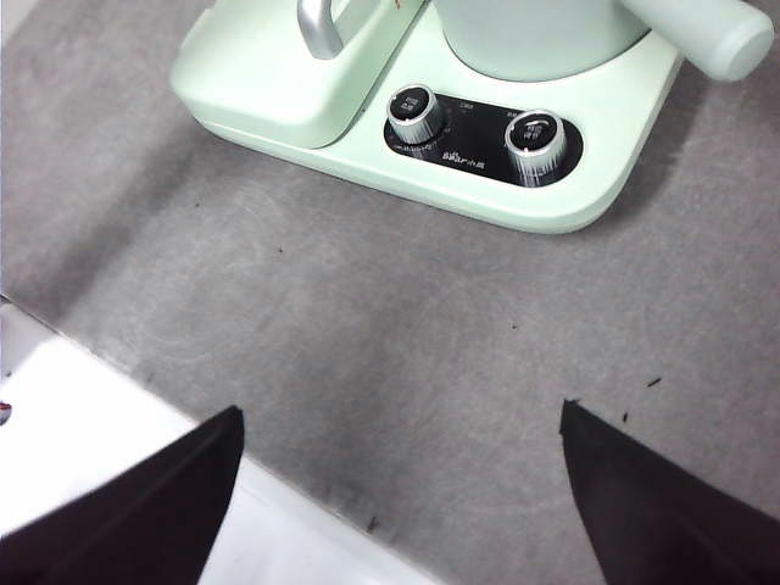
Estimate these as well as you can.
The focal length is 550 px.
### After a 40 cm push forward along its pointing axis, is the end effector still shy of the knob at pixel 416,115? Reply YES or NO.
NO

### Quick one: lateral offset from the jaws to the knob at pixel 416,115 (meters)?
right 0.010 m

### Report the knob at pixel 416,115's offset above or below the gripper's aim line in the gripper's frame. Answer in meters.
up 0.050 m

